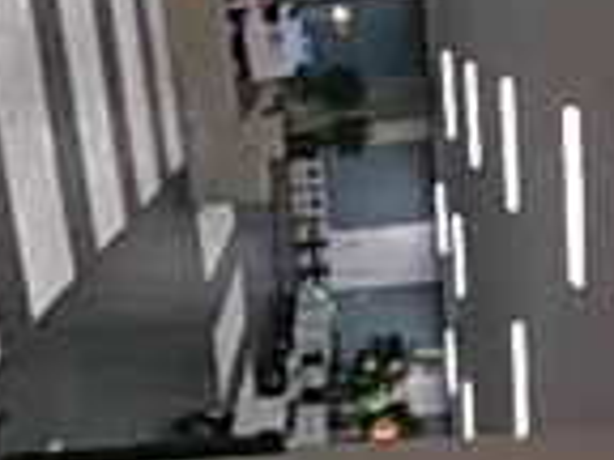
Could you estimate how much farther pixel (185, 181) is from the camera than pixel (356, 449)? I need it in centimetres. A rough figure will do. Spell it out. three hundred twenty-eight centimetres
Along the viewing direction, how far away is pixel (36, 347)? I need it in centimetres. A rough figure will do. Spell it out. three hundred nineteen centimetres
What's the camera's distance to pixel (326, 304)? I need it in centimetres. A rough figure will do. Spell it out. one thousand two hundred eighty centimetres
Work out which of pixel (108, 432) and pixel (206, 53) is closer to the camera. pixel (108, 432)
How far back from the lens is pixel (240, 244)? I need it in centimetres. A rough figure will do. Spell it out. nine hundred thirteen centimetres
